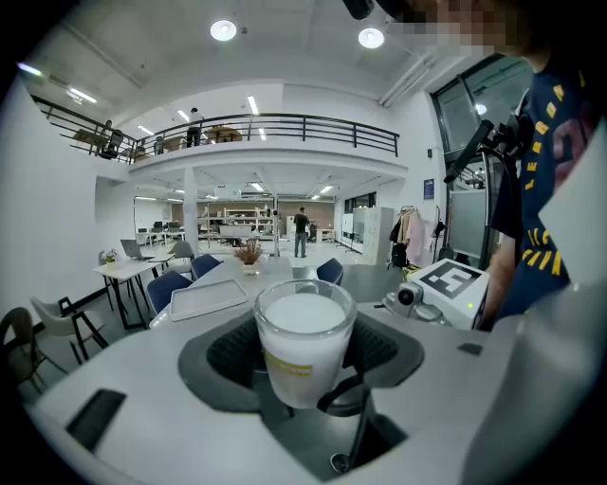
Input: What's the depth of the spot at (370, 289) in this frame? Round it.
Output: around 251 cm
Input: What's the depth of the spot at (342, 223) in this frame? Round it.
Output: around 604 cm
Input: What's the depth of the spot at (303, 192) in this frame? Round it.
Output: around 551 cm
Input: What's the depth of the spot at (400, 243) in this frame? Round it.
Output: around 295 cm
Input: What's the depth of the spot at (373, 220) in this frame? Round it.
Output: around 405 cm
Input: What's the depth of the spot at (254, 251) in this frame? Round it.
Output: around 99 cm
